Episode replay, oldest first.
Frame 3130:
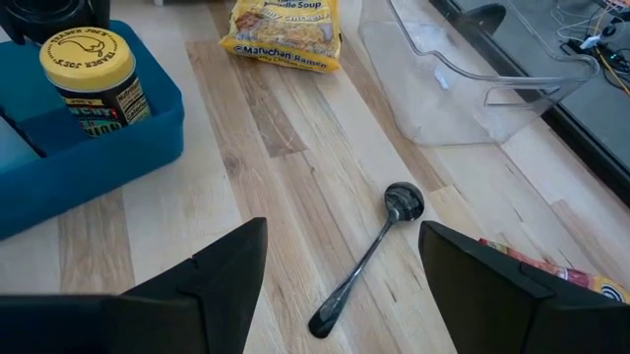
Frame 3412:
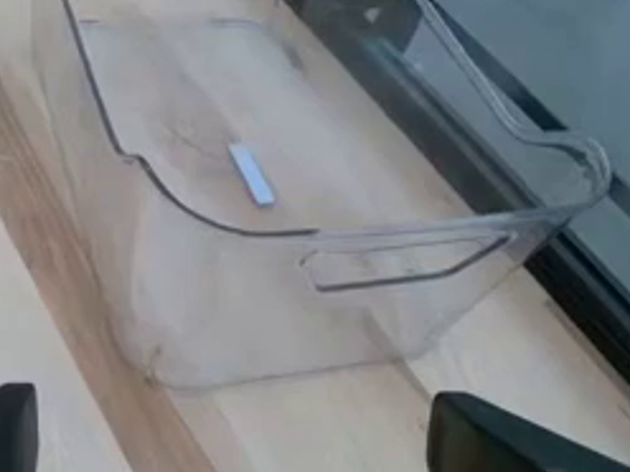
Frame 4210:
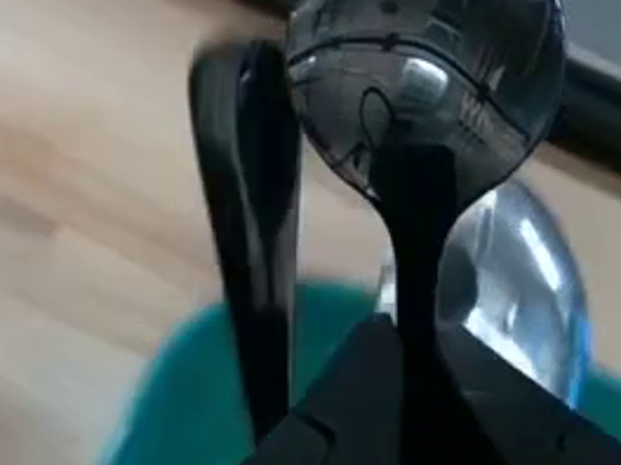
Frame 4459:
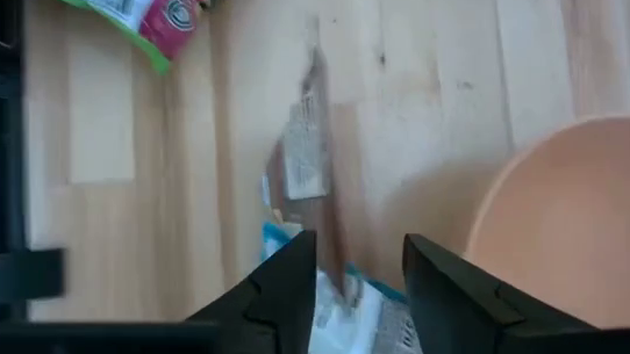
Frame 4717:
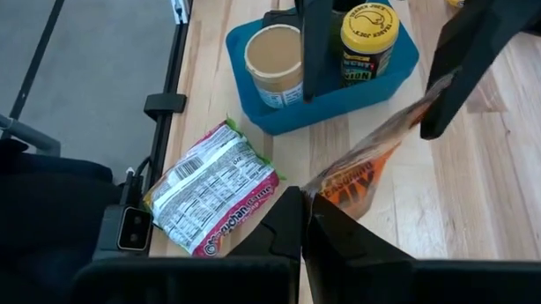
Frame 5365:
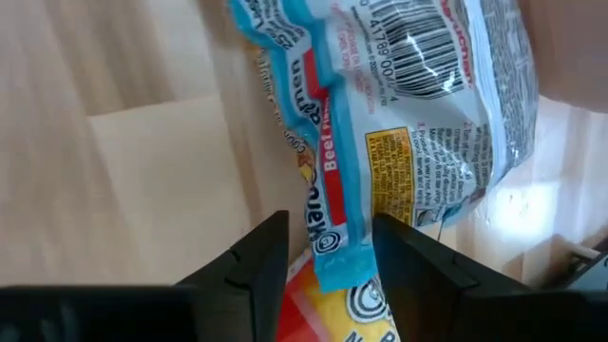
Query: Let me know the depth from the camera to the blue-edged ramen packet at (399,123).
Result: Depth: 3.6 inches.
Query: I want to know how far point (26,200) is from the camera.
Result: 3.7 inches or so.
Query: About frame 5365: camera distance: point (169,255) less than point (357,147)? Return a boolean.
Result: false
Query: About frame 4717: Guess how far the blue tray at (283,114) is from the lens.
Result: 11.7 inches.
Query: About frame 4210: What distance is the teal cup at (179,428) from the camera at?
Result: The teal cup at (179,428) sits about 5.0 inches away.
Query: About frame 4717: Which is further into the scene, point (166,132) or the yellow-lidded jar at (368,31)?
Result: Point (166,132), by depth.
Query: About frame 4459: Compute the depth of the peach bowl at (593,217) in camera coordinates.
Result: Looks like 8.9 inches.
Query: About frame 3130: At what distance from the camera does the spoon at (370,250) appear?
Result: Close to 10.8 inches.
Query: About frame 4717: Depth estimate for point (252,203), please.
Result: Its depth is about 11.8 inches.
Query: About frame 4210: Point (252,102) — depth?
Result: I'd say 5.1 inches.
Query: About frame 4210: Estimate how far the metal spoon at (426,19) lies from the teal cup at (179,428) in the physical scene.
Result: It's about 3.0 inches.
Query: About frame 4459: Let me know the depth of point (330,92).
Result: Estimated at 8.7 inches.
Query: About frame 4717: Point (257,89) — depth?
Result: 11.5 inches or so.
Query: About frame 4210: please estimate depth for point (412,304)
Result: I'd estimate 4.0 inches.
